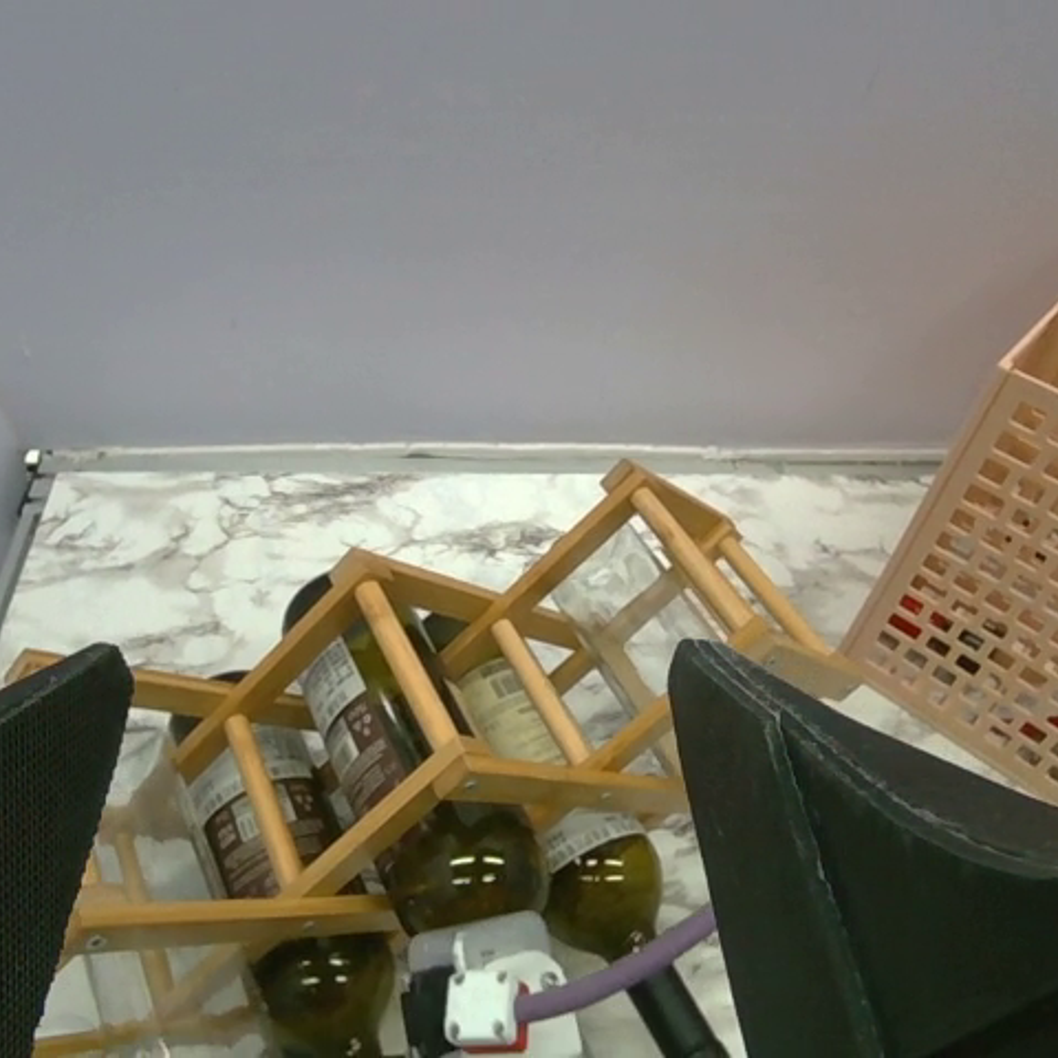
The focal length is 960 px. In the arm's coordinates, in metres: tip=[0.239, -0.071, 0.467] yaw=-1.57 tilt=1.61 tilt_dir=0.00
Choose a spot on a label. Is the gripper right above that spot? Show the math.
Label: pixel (583, 832)
Going straight down, the gripper lands at: (406, 999)
Offset right in the picture: about 0.088 m
Offset up in the picture: about 0.135 m
Picture right, in the arm's axes = (cos(yaw), sin(yaw)) = (cos(-1.57), sin(-1.57)) = (0.001, -1.000)
Picture up, in the arm's axes = (-sin(yaw), cos(yaw)) = (1.000, 0.001)
Move = offset right * picture right + offset up * picture up = 0.088 * (0.001, -1.000) + 0.135 * (1.000, 0.001) = (0.135, -0.088) m
Target = tip + move = (0.239, -0.071) + (0.135, -0.088) = (0.374, -0.159) m
Length of the move = sqrt(0.135^2 + (-0.088)^2) = 0.161 m
Lined up (within 0.02 m)? 0.161 >= 0.02, so no
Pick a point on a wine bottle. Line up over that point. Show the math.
Wine bottle: pixel (322, 975)
Going straight down, the gripper lands at: (406, 999)
Offset right in the picture: about -0.043 m
Offset up in the picture: about 0.068 m
Picture right, in the arm's axes = (cos(yaw), sin(yaw)) = (cos(-1.57), sin(-1.57)) = (0.001, -1.000)
Picture up, in the arm's axes = (-sin(yaw), cos(yaw)) = (1.000, 0.001)
Move = offset right * picture right + offset up * picture up = -0.043 * (0.001, -1.000) + 0.068 * (1.000, 0.001) = (0.068, 0.043) m
Target = tip + move = (0.239, -0.071) + (0.068, 0.043) = (0.307, -0.028) m
Length of the move = sqrt(0.068^2 + 0.043^2) = 0.080 m
Lined up to begin with (within 0.02 m)? 0.080 >= 0.02, so no
